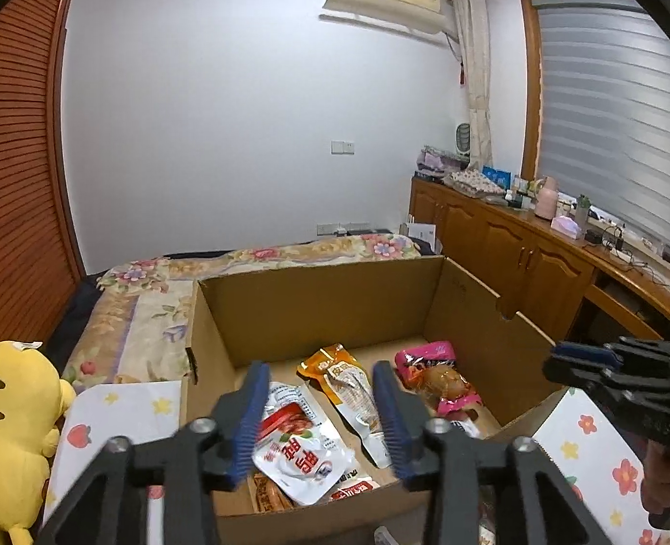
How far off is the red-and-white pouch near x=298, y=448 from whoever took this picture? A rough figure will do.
23 centimetres, roughly.
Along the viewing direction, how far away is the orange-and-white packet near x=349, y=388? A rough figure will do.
I'd estimate 31 centimetres.
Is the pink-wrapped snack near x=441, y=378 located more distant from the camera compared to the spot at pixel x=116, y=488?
Yes
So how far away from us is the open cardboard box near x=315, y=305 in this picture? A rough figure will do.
The camera is 34 centimetres from the open cardboard box near x=315, y=305.
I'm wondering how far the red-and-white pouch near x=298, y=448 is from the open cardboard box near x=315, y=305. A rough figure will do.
Best guess: 16 centimetres.
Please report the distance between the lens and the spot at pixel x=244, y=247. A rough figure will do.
205 centimetres, roughly.
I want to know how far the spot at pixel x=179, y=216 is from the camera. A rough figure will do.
Roughly 178 centimetres.
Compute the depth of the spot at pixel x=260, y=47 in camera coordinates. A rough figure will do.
It's about 145 centimetres away.
